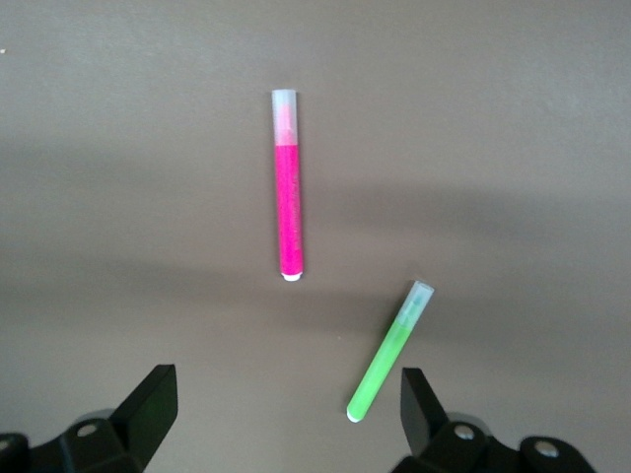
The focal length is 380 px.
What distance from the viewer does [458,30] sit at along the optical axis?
0.241m

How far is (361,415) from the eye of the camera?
316mm

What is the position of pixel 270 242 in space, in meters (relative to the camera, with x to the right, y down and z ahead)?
(-0.035, 0.004, 0.283)

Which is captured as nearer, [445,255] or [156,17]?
[156,17]

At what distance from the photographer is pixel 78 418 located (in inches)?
13.00

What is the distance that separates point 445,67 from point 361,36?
0.058 metres

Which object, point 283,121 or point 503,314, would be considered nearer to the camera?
point 283,121

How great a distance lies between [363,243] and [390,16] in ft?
0.498

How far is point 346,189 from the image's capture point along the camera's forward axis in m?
0.271

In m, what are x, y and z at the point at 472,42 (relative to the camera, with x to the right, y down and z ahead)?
(0.100, -0.126, 0.243)

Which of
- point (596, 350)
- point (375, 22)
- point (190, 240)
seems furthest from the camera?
point (596, 350)

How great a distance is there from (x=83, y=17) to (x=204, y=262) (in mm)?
178

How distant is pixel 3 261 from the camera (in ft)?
0.947

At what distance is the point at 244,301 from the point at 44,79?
0.204 metres

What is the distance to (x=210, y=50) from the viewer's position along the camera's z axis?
24.6cm

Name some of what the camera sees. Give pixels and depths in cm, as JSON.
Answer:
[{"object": "pink pen", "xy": [288, 184], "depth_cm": 26.0}, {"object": "green pen", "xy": [390, 351], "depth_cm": 29.9}]

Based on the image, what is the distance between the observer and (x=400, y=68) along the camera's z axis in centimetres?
24.8

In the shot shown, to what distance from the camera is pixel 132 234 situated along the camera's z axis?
0.282 metres
